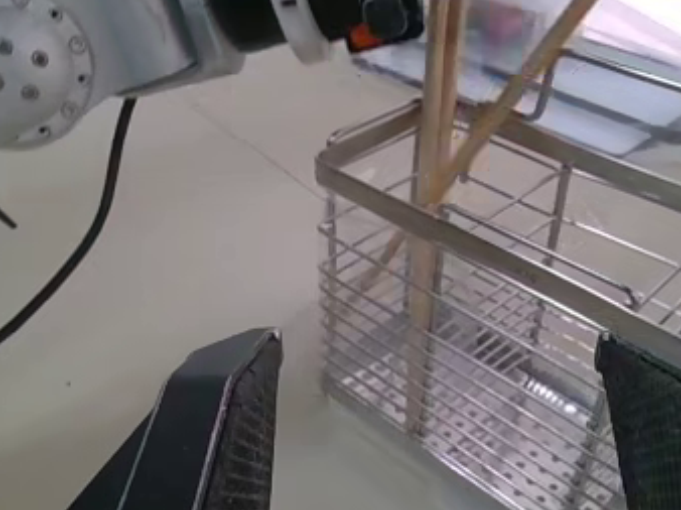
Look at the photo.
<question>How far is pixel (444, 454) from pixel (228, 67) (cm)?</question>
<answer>18.7</answer>
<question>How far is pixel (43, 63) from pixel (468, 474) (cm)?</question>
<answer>22.8</answer>
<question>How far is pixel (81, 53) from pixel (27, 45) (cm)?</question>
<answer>1.9</answer>
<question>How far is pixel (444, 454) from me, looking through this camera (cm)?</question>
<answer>34.9</answer>
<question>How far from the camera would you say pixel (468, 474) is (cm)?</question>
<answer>32.9</answer>
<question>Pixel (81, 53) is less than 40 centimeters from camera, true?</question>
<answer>yes</answer>
